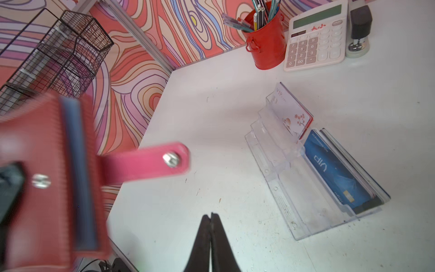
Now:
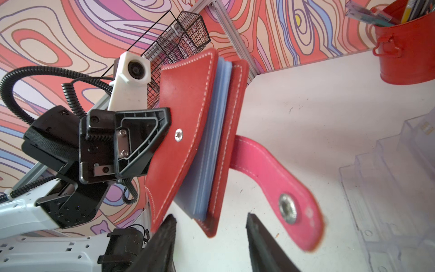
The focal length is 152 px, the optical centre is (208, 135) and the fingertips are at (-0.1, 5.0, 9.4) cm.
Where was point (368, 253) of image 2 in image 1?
[267, 184]
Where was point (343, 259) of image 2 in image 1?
[258, 194]
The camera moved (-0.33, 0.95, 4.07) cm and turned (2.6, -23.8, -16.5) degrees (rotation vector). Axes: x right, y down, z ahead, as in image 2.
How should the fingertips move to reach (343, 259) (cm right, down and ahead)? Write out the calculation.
Same point in image 1: (258, 194)
Lens distortion: small
Corrected for the turn = (258, 194) rotated by (-2.6, 23.8, 16.5) degrees = (318, 243)
Parallax in x = 318 − 343 = -25 px
Pixels from centre = 318 − 208 = 110 px
Depth = (focal length × move right − pixels from centre × move ahead) / parallax = (152 × (-0.33) − 110 × 4.07) / (-25) = (-50.16 − 447.7) / (-25) = -497.86 / (-25) = 19.9 cm
Right of the camera ≈ 17.7 cm
Down from the camera ≈ 15.3 cm
Offset = (right, down, depth) − fingertips = (17.7, 15.3, 19.9) − (-0.1, 5.0, 9.4) = (17.8, 10.3, 10.5) cm
Would the fingertips close on that exact spot? no
